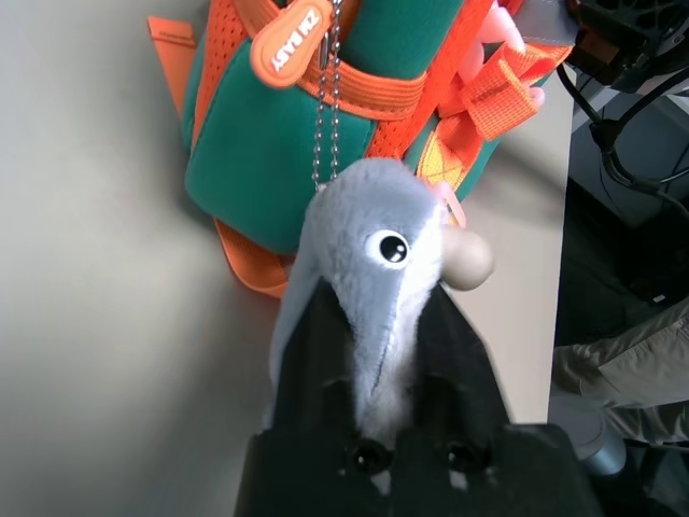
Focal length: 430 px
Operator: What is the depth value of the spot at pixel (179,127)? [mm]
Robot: 209 mm
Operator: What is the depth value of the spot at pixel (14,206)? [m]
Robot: 0.151 m
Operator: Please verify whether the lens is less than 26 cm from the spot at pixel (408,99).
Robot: Yep
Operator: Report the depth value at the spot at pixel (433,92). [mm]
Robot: 146 mm
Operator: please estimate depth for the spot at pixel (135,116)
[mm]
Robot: 199 mm
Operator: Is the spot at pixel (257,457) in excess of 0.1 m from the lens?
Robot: Nope
